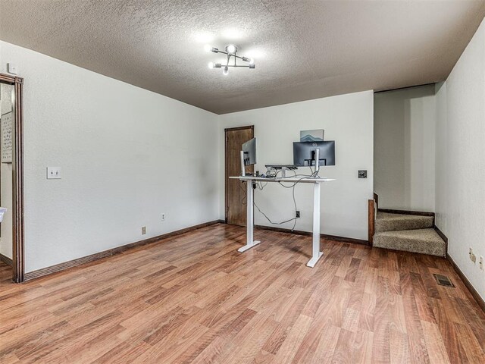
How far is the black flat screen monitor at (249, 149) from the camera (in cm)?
344.9
